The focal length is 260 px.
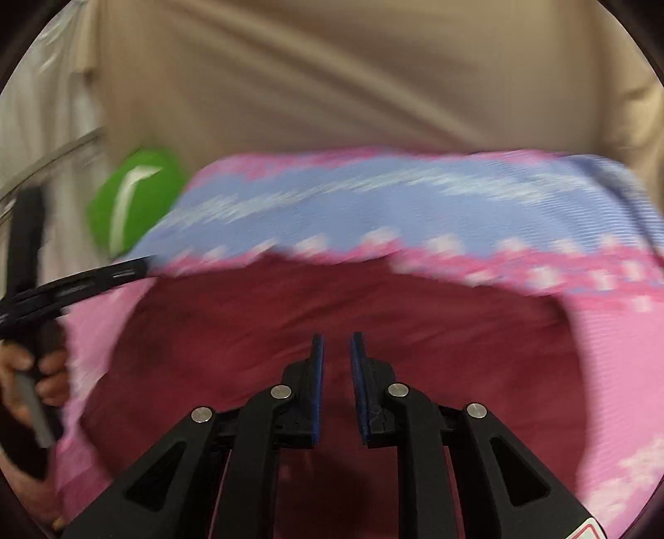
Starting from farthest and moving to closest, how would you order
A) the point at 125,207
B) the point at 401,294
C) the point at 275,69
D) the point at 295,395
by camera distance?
the point at 125,207 > the point at 275,69 > the point at 401,294 > the point at 295,395

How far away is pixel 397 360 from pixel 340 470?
3.81 inches

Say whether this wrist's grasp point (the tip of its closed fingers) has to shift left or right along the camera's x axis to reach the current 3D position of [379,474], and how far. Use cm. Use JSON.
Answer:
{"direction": "right", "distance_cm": 2.9}

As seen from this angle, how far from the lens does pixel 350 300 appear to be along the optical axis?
0.26 m

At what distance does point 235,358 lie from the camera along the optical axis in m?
0.23

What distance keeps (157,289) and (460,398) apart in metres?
0.42

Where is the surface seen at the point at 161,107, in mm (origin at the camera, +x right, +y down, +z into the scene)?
(-478, -482, 478)

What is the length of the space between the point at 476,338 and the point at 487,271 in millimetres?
110

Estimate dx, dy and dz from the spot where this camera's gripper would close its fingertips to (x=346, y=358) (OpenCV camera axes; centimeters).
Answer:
(1.1, 3.0, 7.7)

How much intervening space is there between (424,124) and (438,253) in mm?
303

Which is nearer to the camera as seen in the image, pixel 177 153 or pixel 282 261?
pixel 282 261

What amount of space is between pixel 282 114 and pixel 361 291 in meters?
0.45

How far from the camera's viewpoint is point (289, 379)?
8.5 cm

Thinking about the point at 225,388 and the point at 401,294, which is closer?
the point at 225,388

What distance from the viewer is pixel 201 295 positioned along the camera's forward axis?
31.0 centimetres

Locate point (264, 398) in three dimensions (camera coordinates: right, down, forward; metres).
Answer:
(-0.020, 0.036, 0.070)

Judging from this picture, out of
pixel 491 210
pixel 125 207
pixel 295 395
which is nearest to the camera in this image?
pixel 295 395

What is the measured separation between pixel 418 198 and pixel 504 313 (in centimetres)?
22.9

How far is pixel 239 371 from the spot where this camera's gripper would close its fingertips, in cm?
13.0

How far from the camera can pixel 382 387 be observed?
0.263 ft

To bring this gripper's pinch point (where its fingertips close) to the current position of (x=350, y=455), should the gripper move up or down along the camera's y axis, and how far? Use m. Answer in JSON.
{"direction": "down", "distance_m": 0.082}

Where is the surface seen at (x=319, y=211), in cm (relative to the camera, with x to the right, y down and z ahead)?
(-2.0, -11.0, 41.3)

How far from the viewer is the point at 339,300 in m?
0.26

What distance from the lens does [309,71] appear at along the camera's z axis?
375mm

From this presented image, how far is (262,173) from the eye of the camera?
0.56 metres

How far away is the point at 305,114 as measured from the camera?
18.07 inches

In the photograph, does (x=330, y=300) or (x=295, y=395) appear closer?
(x=295, y=395)
